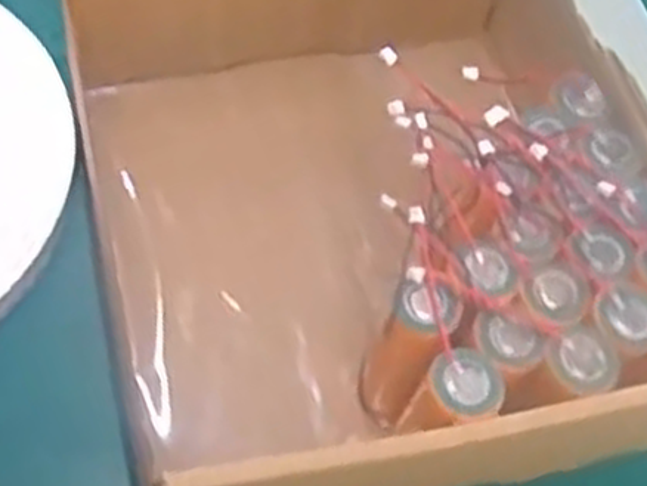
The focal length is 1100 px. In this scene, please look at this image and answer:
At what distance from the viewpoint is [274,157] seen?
428mm

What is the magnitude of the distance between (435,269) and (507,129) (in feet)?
0.190

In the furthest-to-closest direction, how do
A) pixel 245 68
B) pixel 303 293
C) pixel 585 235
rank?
1. pixel 245 68
2. pixel 303 293
3. pixel 585 235

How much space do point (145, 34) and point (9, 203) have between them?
0.280 ft

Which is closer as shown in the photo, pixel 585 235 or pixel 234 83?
pixel 585 235

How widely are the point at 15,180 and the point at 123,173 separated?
0.135 feet

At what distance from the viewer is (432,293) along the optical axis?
0.339m

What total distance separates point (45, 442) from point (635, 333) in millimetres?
195

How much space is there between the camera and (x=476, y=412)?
1.054 ft

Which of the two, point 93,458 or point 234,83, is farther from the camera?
point 234,83

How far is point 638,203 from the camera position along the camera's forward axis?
36.5cm

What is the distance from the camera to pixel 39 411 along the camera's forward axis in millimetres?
374

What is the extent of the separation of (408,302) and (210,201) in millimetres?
113

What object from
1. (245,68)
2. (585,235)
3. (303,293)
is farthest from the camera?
(245,68)

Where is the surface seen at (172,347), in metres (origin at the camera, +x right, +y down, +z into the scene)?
(-0.054, 0.037, 0.392)

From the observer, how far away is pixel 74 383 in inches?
14.96

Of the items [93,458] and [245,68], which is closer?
[93,458]

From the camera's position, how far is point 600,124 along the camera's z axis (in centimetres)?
37.9

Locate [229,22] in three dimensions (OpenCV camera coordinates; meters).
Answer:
(-0.038, -0.088, 0.431)

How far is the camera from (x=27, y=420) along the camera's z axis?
0.373 meters

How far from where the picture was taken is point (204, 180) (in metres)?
0.421

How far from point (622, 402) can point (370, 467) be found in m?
0.078

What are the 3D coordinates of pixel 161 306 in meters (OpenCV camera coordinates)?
(-0.059, 0.023, 0.396)
